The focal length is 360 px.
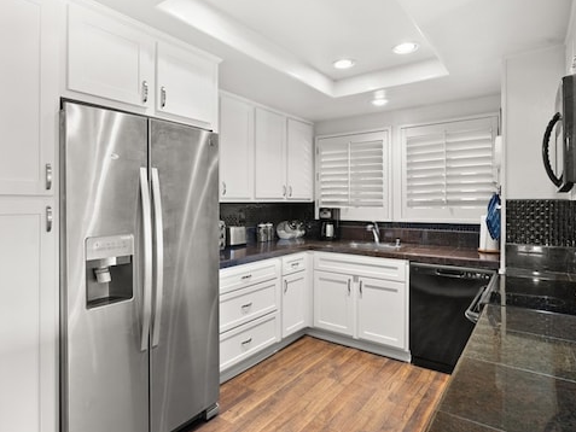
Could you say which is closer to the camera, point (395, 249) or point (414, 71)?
point (414, 71)

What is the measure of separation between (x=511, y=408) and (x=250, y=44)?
2.18 m

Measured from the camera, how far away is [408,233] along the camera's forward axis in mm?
3709

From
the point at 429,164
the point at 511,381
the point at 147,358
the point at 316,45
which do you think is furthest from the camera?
the point at 429,164

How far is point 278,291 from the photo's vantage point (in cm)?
308

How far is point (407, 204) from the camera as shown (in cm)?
363

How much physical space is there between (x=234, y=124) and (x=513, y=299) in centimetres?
236

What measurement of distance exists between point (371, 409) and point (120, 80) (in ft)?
7.90

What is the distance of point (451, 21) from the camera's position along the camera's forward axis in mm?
1859

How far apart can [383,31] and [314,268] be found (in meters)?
2.06

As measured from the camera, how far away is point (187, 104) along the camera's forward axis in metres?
2.04

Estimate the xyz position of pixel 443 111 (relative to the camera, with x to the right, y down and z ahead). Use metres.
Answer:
(1.43, -0.97, 3.43)

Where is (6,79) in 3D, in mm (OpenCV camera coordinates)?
(-1097, -534, 1333)

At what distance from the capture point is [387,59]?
8.91ft

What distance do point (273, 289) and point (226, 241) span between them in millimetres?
647

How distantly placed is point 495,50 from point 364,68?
0.93 metres

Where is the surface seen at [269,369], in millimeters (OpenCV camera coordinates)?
(-150, 1207, 2884)

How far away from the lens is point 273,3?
1.91m

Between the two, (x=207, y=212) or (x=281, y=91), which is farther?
(x=281, y=91)

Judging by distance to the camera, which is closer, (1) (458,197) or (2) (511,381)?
(2) (511,381)

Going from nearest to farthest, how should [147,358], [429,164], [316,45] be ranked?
1. [147,358]
2. [316,45]
3. [429,164]

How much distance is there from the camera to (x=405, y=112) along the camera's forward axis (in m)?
3.62

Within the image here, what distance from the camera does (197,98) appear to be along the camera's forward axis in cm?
210
